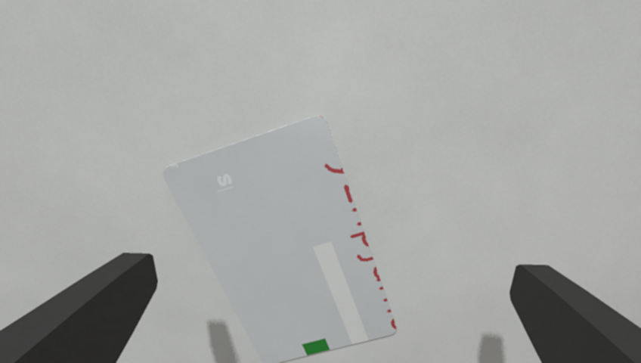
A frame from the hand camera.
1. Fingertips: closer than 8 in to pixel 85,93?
yes
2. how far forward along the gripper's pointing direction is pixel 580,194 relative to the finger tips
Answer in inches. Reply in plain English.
The forward offset of pixel 580,194 from the gripper's fingertips along the approach axis is 1.1 in.
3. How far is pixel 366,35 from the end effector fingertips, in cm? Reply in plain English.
Pixel 366,35 is located 6.4 cm from the end effector's fingertips.
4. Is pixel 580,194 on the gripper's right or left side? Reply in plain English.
To bring the tool in line with pixel 580,194, nudge it right.
